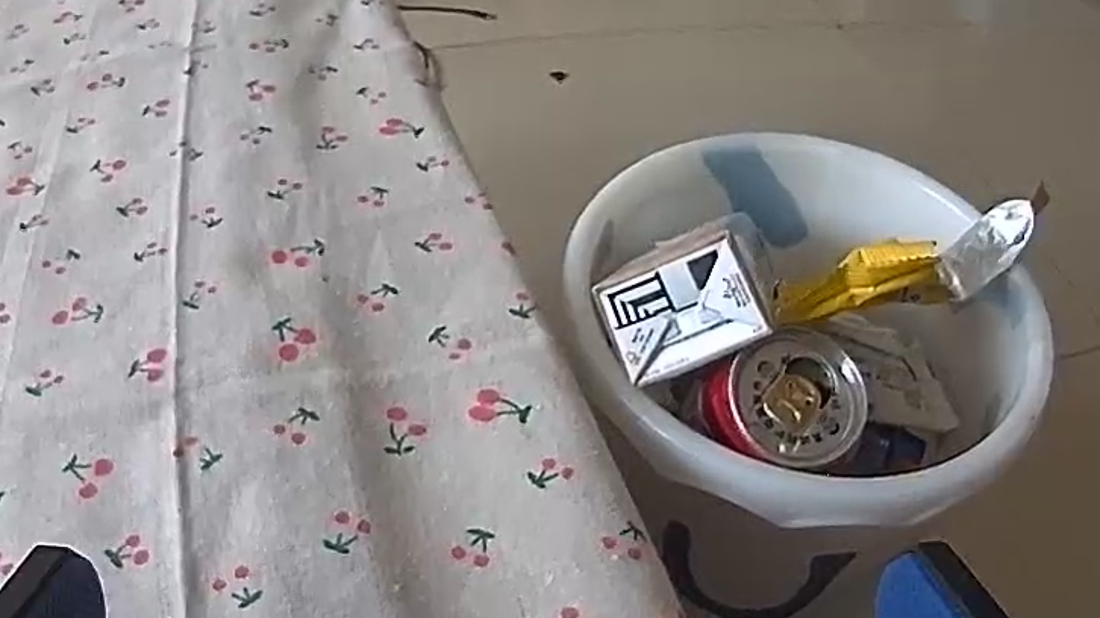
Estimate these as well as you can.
Input: If one sentence says the yellow wrapper is not left of centre and another says the yellow wrapper is not right of centre, which sentence is correct, the second or the first?
A) the first B) the second
Output: A) the first
Input: If the camera pans steadily, which direction, left or right, keeps the yellow wrapper in view the longest?
A) left B) right
Output: B) right
